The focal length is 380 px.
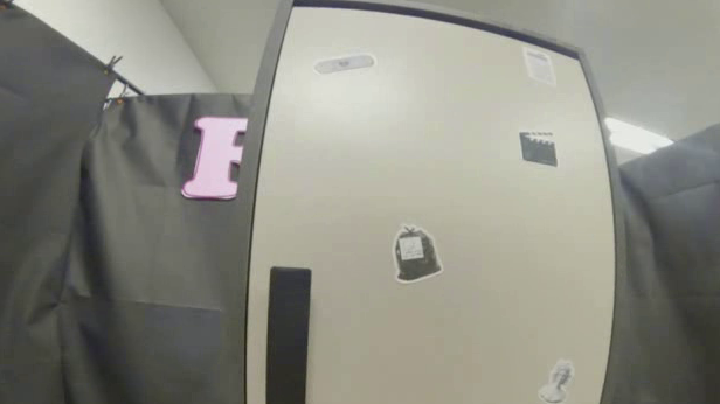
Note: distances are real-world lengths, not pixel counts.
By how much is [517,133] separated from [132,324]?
37.23 inches

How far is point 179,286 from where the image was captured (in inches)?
33.87

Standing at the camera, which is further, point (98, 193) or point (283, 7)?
point (98, 193)

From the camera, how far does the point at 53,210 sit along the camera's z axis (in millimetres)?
774

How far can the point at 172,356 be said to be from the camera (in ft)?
2.510

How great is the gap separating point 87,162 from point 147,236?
1.217 feet

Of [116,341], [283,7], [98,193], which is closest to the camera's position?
[283,7]

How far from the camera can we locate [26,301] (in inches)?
24.19

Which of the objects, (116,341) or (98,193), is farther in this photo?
(98,193)

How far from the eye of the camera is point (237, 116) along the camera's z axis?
1.169m

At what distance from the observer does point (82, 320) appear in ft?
2.429

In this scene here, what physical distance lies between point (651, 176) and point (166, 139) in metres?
1.592

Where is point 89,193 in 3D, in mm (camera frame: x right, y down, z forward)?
(-785, -82, 899)

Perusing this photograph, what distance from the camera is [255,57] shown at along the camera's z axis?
261.3 cm

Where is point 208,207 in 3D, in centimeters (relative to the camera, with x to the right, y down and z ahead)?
(-42.1, 0.2, 99.3)

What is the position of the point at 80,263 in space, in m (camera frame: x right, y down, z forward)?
(-0.766, 0.140, 0.806)

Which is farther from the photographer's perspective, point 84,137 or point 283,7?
point 84,137

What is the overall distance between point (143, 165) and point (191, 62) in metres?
1.814

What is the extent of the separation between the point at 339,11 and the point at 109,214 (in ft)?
2.955

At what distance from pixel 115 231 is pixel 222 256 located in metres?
0.330

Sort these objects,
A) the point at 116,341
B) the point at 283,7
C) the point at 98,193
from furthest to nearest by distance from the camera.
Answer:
the point at 98,193 > the point at 116,341 > the point at 283,7

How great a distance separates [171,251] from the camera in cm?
90.2

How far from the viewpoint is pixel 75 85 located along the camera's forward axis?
2.922 feet
